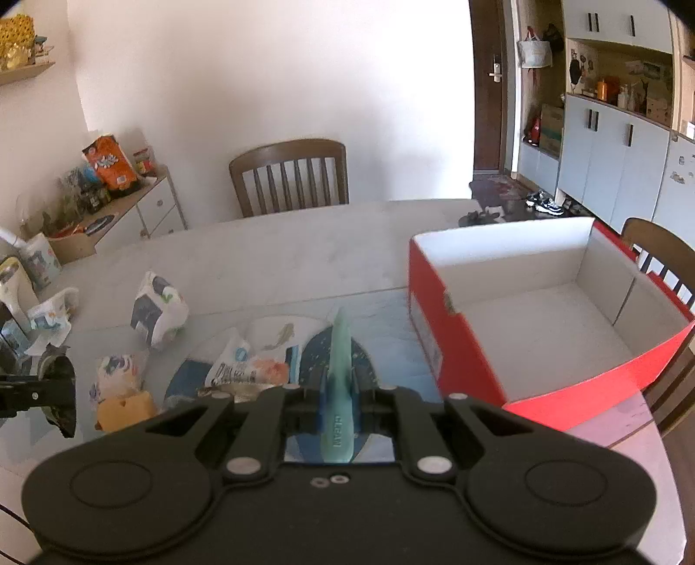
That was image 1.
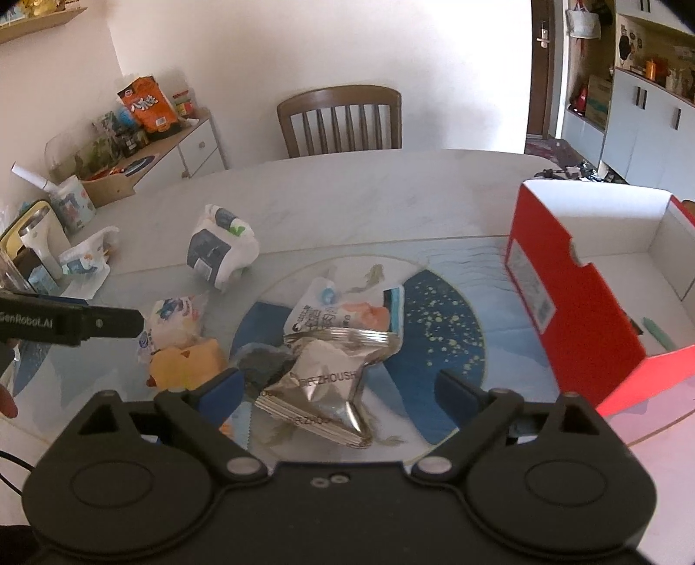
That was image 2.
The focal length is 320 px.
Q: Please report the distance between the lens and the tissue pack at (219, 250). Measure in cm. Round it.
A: 34 cm
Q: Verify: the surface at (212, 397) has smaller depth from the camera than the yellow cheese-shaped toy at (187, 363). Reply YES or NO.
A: YES
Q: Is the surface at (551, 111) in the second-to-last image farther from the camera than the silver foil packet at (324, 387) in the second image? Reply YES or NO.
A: YES
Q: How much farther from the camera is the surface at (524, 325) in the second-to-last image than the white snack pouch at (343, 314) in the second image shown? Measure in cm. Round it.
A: 5 cm
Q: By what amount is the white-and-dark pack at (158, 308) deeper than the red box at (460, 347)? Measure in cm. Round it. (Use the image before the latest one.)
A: 13 cm
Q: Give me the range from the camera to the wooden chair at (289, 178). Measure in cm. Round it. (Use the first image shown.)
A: 121 cm
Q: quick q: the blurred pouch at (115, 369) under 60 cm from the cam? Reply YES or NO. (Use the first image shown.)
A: YES
